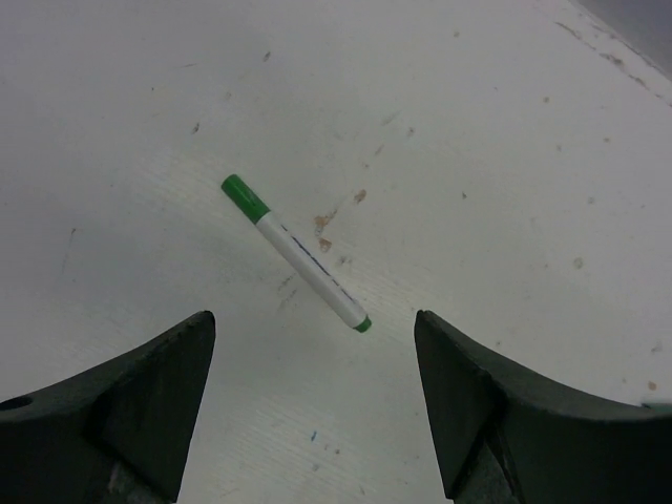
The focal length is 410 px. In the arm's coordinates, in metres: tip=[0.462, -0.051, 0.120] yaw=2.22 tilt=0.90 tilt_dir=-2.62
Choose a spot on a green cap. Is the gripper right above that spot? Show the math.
Green cap: at (236, 189)
Spot straight below the gripper: (298, 303)
Error right in the image ≈ -0.038 m
Error up in the image ≈ 0.068 m
Image right, in the arm's axes = (cos(yaw), sin(yaw)) = (cos(2.22), sin(2.22)) = (-0.605, 0.797)
Image up, in the arm's axes = (-sin(yaw), cos(yaw)) = (-0.797, -0.605)
Move = error right × image right + error up × image up = -0.038 × (-0.605, 0.797) + 0.068 × (-0.797, -0.605) = (-0.031, -0.071) m
New position = tip + move = (0.462, -0.051) + (-0.031, -0.071) = (0.431, -0.122) m
Length of the move = √((-0.031)² + (-0.071)²) = 0.077 m
Lined up (within 0.02 m)? 0.077 ≥ 0.02, so no
